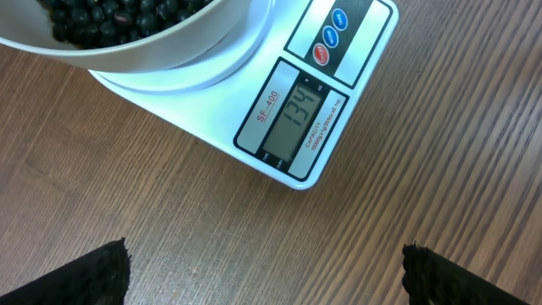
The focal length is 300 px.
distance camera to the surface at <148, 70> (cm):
15.4
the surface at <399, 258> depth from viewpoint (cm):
21.1
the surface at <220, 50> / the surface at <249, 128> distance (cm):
5.2
